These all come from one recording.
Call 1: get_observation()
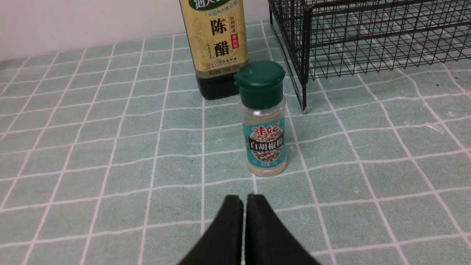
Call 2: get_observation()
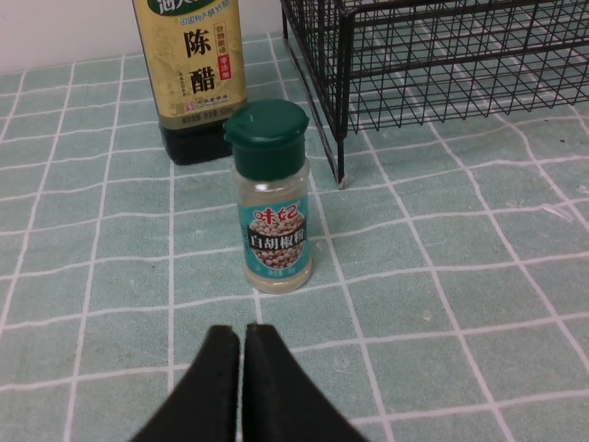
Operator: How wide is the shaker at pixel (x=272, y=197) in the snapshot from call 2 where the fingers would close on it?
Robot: 1.3 inches
